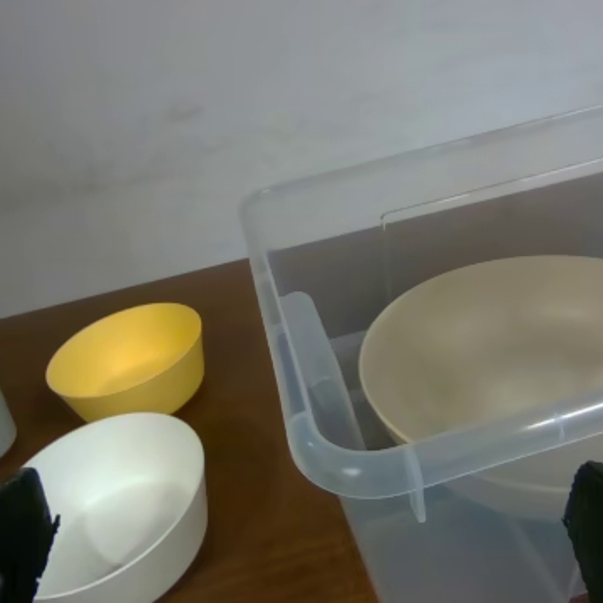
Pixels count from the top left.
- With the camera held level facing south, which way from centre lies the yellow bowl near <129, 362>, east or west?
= east
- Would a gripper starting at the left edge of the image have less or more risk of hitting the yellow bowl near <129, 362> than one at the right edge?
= more
